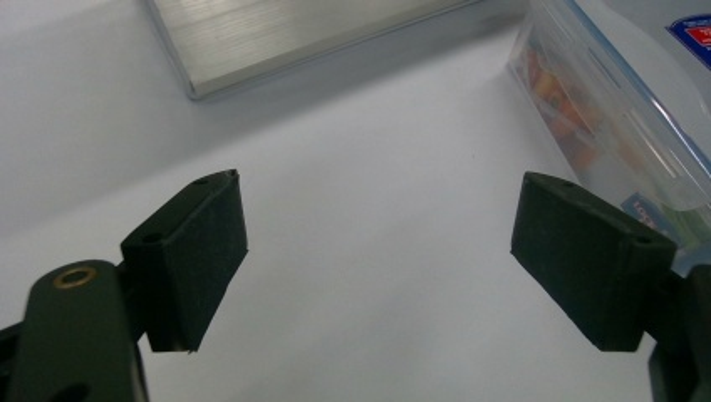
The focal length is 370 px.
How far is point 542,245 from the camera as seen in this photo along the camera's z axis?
98mm

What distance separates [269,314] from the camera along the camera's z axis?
0.17m

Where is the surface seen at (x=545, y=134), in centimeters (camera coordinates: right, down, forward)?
(12.6, -4.4, 24.0)

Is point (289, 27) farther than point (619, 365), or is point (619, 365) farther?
point (289, 27)

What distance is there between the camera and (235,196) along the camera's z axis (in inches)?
3.91

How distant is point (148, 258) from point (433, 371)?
13.3 cm

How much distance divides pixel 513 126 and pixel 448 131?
46 mm

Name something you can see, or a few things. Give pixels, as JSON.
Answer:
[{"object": "box", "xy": [619, 92]}]

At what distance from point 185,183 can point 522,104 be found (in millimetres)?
228

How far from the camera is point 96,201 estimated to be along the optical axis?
20.0 centimetres

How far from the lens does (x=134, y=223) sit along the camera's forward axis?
19.4 centimetres

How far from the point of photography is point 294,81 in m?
0.26

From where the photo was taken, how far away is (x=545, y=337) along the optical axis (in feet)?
0.56

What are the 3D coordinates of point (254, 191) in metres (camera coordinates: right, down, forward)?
(-0.058, -0.005, 0.207)

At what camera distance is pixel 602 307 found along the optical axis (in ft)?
0.26

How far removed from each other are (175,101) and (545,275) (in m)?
0.24

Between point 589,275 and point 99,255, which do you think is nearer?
point 589,275

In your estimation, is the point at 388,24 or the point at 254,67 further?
the point at 388,24
